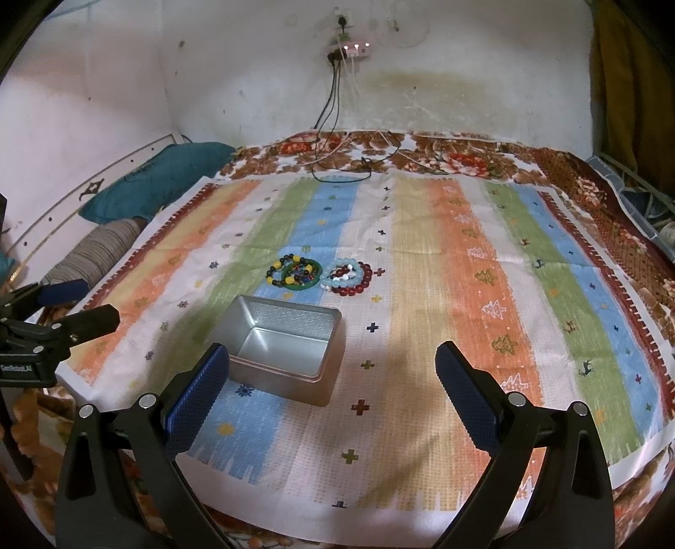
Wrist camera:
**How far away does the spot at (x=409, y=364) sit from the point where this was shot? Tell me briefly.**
In camera coordinates, the spot at (x=409, y=364) has a depth of 29.0 cm.

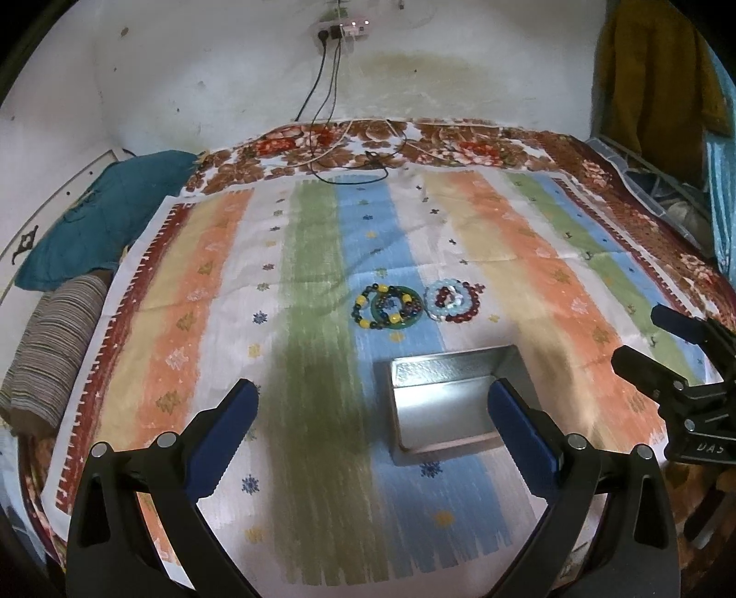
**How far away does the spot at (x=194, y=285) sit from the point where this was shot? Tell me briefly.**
In camera coordinates, the spot at (x=194, y=285) has a depth of 42.9 cm.

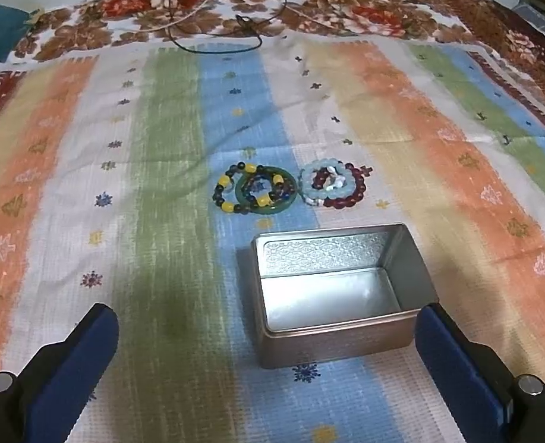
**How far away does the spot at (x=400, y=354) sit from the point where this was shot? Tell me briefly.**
In camera coordinates, the spot at (x=400, y=354) has a depth of 29.5 cm.

